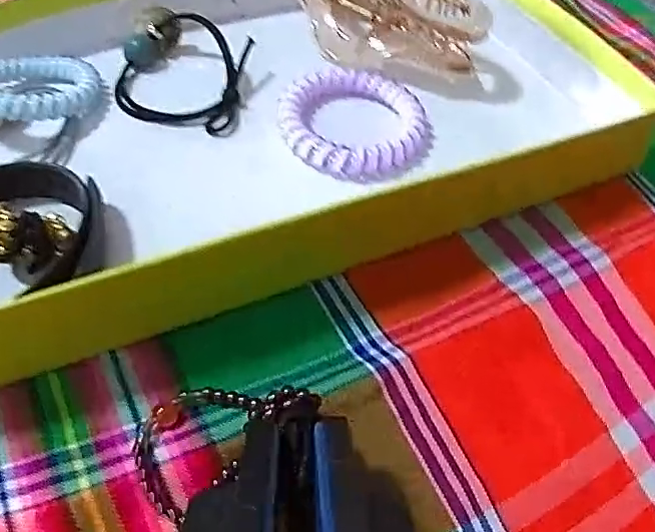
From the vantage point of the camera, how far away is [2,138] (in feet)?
0.633

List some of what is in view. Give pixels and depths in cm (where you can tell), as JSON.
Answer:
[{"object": "blue coil tie", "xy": [28, 85]}, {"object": "yellow-green box", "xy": [223, 281], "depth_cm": 14.7}, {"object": "dark ball chain", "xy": [193, 421]}, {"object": "plaid cloth", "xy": [604, 391], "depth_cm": 15.8}, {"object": "purple coil tie", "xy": [354, 120]}, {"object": "bead", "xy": [178, 70], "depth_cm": 22.4}]

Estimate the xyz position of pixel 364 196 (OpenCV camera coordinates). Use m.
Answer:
(0.009, -0.016, 0.147)

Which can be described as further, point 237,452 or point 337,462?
point 237,452

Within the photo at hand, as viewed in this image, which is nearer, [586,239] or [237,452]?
[237,452]

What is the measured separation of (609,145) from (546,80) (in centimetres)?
7.3

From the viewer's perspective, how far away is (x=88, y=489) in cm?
12.4

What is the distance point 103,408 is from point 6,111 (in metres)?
0.106

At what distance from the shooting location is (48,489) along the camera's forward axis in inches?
4.83

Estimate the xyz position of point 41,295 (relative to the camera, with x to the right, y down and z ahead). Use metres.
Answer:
(-0.060, 0.006, 0.120)

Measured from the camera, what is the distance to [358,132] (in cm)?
21.0

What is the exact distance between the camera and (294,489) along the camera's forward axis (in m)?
0.111

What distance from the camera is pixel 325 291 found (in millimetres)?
168

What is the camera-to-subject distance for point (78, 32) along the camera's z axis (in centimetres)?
22.2

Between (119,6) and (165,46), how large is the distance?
0.093ft

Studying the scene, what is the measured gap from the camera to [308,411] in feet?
0.449

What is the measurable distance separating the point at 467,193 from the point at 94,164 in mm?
116

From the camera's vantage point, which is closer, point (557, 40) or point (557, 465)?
point (557, 465)
